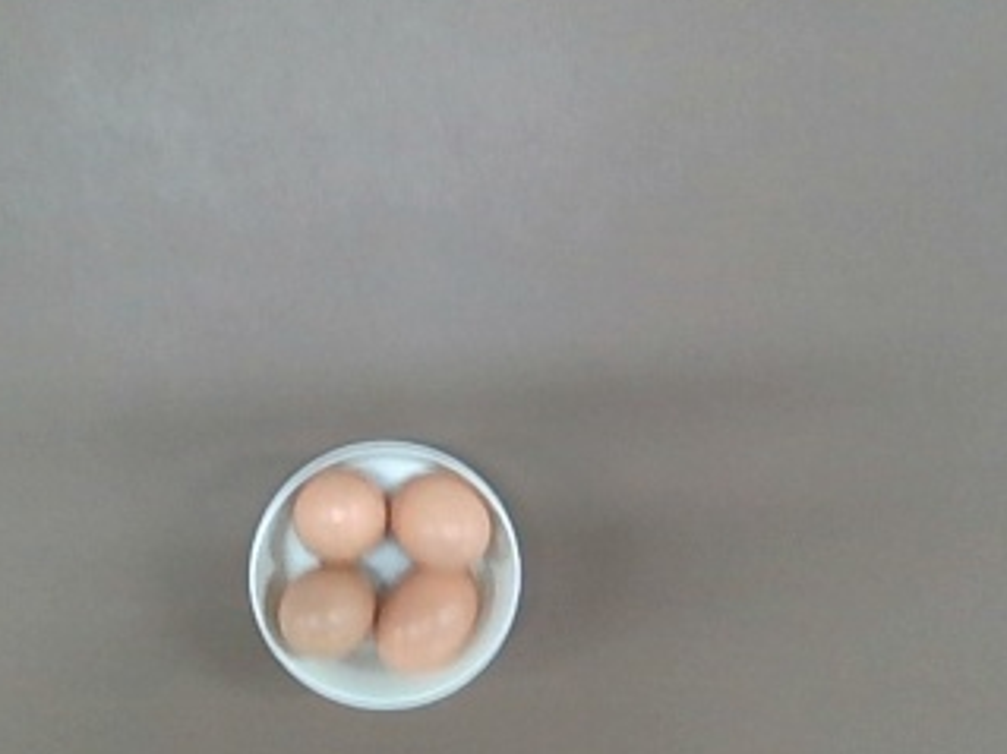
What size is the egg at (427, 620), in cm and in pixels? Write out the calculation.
Physical span ≈ 4.5 cm
Endpoints: (427, 569), (427, 670)
Apparent span = 670 − 569 = 101 px
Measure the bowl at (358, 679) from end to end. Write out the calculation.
Physical span ≈ 12.0 cm
Endpoints: (250, 575), (519, 575)
Apparent span = 519 − 250 = 269 px
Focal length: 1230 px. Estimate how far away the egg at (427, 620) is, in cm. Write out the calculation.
Distance from the camera = focal length × physical span / apparent span = 1230 × 4.5 / 101 = 54.8 cm
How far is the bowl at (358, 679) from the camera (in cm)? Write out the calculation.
Distance from the camera = focal length × physical span / apparent span = 1230 × 12.0 / 269 = 54.9 cm
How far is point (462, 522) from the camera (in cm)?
53.4
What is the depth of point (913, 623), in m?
0.61
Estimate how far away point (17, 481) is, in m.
0.57
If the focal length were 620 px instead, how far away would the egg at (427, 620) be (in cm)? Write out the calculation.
Distance from the camera = focal length × physical span / apparent span = 620 × 4.5 / 101 = 27.6 cm
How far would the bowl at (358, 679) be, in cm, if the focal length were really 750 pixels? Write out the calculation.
Distance from the camera = focal length × physical span / apparent span = 750 × 12.0 / 269 = 33.5 cm
